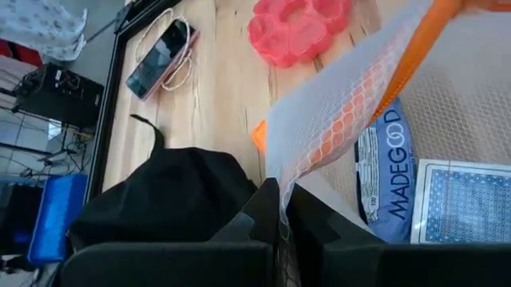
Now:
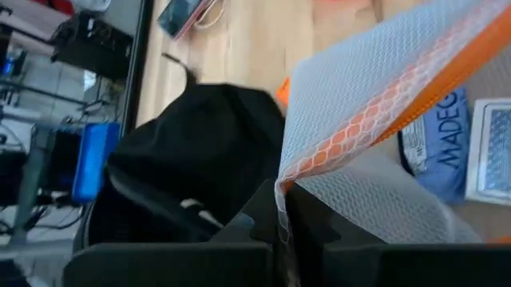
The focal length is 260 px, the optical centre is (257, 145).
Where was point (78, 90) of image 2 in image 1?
[41, 140]
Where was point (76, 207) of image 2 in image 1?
[30, 271]
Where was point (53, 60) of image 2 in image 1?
[14, 111]
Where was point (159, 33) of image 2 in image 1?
[128, 91]
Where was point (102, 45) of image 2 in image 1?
[70, 94]
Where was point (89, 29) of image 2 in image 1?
[57, 80]
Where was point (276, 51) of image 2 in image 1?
[238, 112]
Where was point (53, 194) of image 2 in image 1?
[3, 257]
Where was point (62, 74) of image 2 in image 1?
[23, 124]
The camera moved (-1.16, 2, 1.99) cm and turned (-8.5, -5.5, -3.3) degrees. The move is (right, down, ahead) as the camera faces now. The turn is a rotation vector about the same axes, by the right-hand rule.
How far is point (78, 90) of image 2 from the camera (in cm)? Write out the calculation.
Match in image 1: (41, 140)
Lens distortion: small
Corrected for the turn = (41, 140) rotated by (8.5, 5.5, 3.3) degrees = (79, 92)
Shift in y = 92 - 90 = 2 px, too small to triangulate
Depth: about 289.4 cm
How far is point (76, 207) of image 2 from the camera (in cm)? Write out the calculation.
Match in image 1: (30, 271)
Lens distortion: small
Corrected for the turn = (30, 271) rotated by (8.5, 5.5, 3.3) degrees = (76, 208)
Shift in y = 208 - 207 = 1 px, too small to triangulate
Depth: about 268.0 cm
